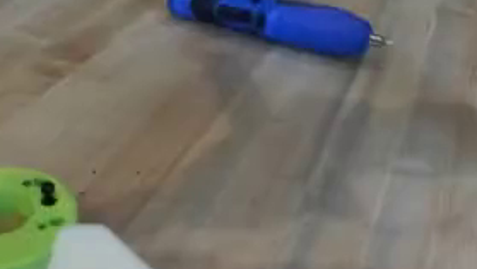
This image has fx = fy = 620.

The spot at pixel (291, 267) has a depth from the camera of 0.389 meters.
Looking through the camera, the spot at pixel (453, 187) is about 0.478 meters away.
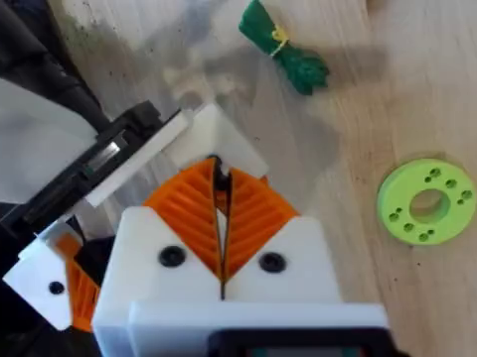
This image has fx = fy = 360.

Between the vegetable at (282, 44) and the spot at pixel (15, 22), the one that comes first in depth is the spot at pixel (15, 22).
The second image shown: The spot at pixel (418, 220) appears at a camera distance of 0.388 meters.
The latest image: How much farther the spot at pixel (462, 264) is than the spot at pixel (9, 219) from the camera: 0.220 meters.
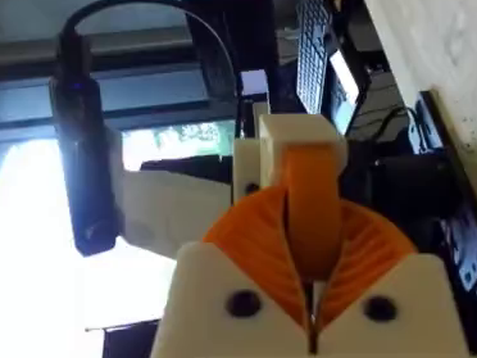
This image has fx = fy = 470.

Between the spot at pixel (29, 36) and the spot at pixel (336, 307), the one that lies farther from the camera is the spot at pixel (29, 36).
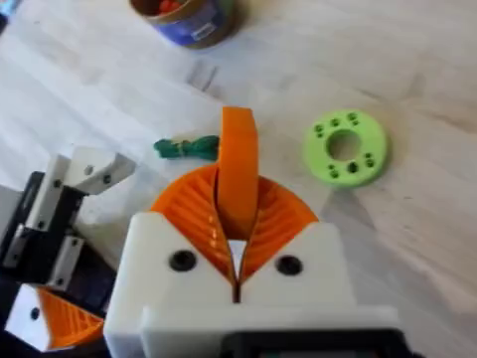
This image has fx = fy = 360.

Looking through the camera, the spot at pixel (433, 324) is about 0.343 meters away.
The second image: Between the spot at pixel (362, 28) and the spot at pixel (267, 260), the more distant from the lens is the spot at pixel (362, 28).
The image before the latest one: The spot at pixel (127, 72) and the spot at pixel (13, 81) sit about 0.805 meters from each other.
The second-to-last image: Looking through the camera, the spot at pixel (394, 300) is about 0.149 meters away.
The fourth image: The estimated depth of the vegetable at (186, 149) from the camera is 0.497 meters.
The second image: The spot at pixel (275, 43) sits 0.333 meters from the camera.
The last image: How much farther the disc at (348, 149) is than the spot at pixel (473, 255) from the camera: 0.075 meters.
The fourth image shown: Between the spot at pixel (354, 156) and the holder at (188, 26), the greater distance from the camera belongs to the holder at (188, 26).
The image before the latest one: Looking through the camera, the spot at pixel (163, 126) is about 3.698 meters away.
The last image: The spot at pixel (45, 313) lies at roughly 0.301 meters from the camera.
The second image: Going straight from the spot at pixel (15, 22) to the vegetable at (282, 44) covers 0.219 meters.
